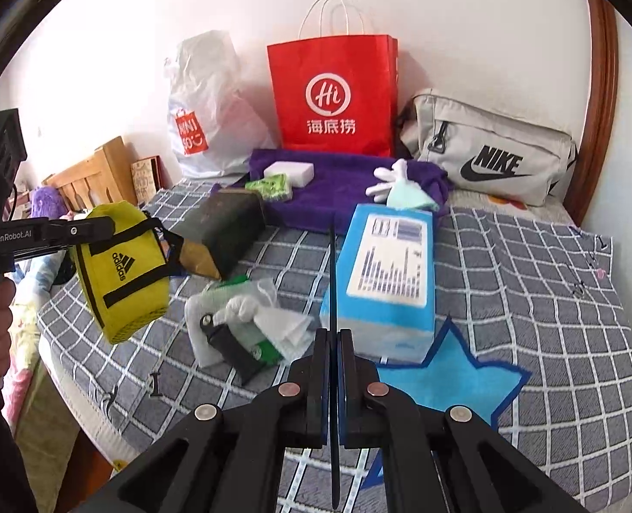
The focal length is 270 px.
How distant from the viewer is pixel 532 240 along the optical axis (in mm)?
314

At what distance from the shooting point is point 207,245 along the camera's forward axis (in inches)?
10.93

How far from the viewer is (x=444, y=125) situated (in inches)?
15.47

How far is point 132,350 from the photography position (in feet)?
0.791

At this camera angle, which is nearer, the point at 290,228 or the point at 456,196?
the point at 290,228

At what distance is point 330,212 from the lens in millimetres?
335

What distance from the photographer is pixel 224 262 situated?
1.009 feet

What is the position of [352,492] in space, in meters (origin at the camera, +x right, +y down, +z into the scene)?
(0.023, 0.168, 0.133)

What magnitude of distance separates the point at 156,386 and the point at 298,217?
10.70 inches

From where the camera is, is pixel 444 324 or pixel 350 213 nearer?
pixel 444 324

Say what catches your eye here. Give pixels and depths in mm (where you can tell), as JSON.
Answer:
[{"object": "pouch", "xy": [120, 273], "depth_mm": 162}, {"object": "blue tissue pack", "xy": [388, 277], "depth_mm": 214}, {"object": "thin black strip", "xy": [333, 277]}]

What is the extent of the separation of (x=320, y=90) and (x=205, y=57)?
0.766 ft

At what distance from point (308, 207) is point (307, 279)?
0.104 metres

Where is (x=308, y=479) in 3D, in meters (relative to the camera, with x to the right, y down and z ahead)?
(-0.009, 0.164, 0.145)

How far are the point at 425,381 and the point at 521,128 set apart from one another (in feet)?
1.514

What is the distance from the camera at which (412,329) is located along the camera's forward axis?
180 mm

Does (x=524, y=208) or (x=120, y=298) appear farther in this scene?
(x=524, y=208)

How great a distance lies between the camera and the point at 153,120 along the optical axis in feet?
2.283
